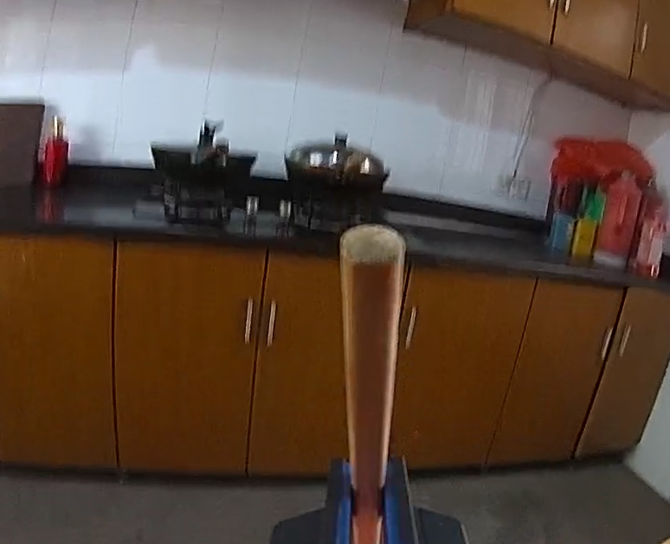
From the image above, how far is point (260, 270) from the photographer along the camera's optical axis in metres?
1.276

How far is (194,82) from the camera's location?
1.628m

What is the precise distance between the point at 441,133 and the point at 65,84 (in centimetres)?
131.1

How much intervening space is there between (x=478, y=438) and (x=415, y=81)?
1.231 m

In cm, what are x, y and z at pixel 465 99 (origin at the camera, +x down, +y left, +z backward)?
(-64.5, -46.4, -184.5)

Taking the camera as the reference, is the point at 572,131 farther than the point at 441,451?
Yes

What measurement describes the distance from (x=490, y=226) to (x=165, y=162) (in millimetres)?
1214

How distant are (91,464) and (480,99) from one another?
5.823 feet

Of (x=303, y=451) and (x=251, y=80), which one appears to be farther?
(x=251, y=80)

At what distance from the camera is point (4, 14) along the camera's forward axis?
1.404 metres

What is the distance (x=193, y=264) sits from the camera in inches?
48.49

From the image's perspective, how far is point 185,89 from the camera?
1627 mm

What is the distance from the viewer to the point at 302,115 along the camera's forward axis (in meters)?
1.735

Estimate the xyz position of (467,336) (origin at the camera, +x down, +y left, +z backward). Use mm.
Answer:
(176, -372, -1455)

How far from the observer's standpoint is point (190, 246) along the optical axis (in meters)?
1.220

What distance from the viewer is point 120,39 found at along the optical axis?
153.4 centimetres

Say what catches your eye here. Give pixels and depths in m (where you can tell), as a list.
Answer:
- dark counter (93, 209): 1.278 m
- wooden chopstick (370, 335)

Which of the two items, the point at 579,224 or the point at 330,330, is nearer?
the point at 330,330
